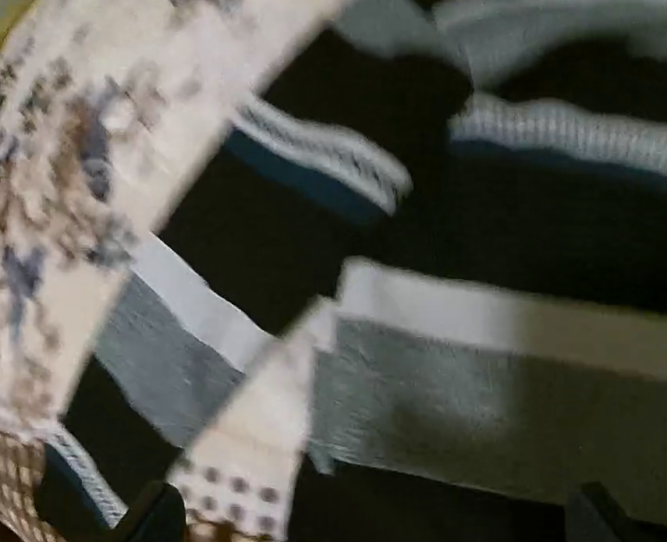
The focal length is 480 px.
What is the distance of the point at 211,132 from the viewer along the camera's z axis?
31.0 centimetres

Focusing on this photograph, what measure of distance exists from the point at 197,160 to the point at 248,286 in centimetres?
10.3

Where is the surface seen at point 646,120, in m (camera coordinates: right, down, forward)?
(0.154, -0.082, 0.200)

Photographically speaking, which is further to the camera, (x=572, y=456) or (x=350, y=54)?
(x=350, y=54)

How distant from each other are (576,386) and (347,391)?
107mm

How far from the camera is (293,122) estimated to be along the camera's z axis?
278 mm

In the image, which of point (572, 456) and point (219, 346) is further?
point (219, 346)

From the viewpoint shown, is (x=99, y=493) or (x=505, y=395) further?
(x=99, y=493)

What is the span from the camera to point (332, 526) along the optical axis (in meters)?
0.210

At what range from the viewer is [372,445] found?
21.9cm

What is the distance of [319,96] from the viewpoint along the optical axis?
274 millimetres

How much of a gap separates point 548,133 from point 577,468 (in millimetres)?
159

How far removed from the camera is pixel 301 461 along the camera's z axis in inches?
9.12

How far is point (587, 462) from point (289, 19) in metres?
0.334

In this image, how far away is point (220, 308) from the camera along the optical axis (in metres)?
0.263

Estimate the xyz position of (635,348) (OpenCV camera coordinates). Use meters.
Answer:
(0.133, 0.031, 0.183)

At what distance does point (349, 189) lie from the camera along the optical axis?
249mm

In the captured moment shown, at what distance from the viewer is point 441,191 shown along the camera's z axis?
0.759 feet

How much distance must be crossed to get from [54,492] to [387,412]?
0.945 ft

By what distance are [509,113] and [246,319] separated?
175 millimetres

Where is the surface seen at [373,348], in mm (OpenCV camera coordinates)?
(18, 36, 224)
